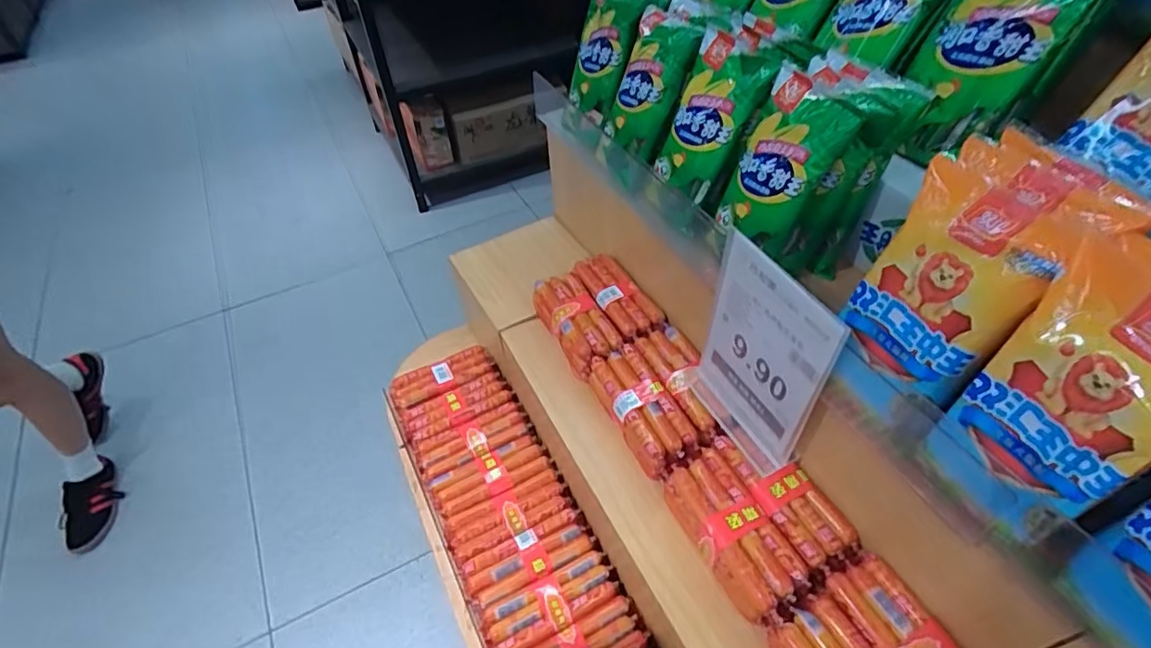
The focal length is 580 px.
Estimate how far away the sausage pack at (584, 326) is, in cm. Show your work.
Endpoints: (546, 279), (604, 357)
Actual size: about 13.8 cm
Size in the image = sqrt((604 - 546)^2 + (357 - 279)^2) = 97 px
Depth = focal length * actual size / size in the image = 580 * 13.8 / 97 = 82.5 cm
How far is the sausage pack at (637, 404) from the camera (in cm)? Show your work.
Endpoints: (597, 357), (670, 465)
Actual size: about 15.9 cm
Size in the image = sqrt((670 - 597)^2 + (465 - 357)^2) = 130 px
Depth = focal length * actual size / size in the image = 580 * 15.9 / 130 = 70.9 cm
